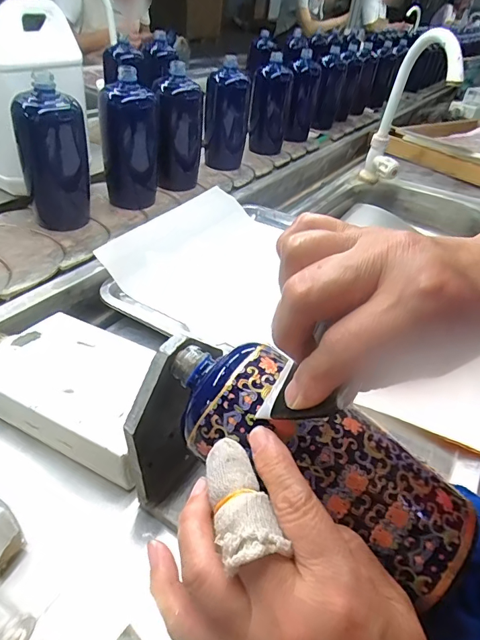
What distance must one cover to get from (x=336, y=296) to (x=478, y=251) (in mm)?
72

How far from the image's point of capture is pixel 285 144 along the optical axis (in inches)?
40.41

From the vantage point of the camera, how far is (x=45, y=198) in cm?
58.6

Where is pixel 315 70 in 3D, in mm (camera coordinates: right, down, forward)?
(184, -606, 1029)

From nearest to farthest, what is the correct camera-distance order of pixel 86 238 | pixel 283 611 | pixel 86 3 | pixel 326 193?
pixel 283 611
pixel 86 238
pixel 326 193
pixel 86 3

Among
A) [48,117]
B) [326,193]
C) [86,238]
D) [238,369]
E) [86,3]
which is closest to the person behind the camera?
[238,369]

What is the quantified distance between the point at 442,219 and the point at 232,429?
2.899 feet

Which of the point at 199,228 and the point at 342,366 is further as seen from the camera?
the point at 199,228

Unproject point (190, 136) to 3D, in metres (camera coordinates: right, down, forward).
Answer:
(-0.084, -0.316, 0.730)

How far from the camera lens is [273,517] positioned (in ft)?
0.612

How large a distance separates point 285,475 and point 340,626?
2.36 inches

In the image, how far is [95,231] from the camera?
0.604m

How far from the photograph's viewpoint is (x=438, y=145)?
1021mm

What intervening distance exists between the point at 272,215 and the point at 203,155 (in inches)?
10.09

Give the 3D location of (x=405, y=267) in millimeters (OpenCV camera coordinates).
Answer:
(66, -21, 168)

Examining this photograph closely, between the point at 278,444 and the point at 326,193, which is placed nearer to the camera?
the point at 278,444

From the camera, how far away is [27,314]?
44.9cm

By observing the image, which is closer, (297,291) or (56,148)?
(297,291)

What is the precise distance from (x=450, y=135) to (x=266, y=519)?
141.9 centimetres

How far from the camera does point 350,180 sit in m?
0.940

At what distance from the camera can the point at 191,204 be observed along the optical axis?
0.615 m

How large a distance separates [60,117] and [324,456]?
518 mm

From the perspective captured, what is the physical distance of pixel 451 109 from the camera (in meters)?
1.565
